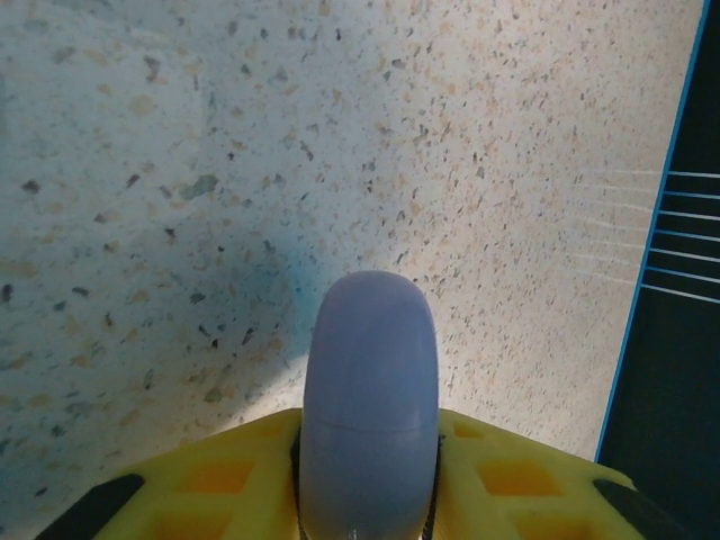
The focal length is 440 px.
Q: How much space is there between your fingertips and the case at 368,360?
A: around 33 mm
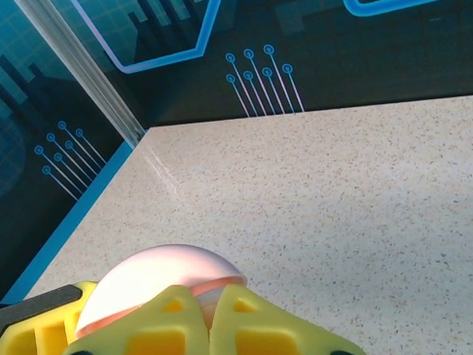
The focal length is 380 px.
Q: How much space is there between your fingertips and the lid at 160,280?
A: around 17 mm
